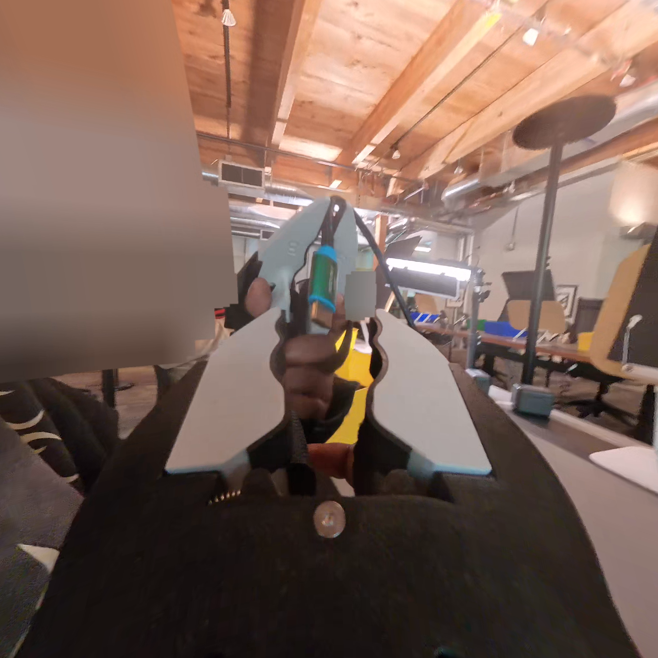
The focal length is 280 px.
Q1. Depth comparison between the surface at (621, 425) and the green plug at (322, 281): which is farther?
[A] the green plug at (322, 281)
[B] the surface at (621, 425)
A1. B

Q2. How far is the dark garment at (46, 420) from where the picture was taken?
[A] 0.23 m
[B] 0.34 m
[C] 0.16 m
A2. A

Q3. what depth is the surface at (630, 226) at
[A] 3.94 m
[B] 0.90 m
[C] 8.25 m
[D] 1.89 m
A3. A

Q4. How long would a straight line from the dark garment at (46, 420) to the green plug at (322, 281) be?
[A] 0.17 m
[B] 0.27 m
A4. B

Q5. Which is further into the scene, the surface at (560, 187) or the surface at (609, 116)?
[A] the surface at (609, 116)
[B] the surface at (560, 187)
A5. B

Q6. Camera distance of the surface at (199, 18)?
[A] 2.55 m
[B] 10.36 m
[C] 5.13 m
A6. A

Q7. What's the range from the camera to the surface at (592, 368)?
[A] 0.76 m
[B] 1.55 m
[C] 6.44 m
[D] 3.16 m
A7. B

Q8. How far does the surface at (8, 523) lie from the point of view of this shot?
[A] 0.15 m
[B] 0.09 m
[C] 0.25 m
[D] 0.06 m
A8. A

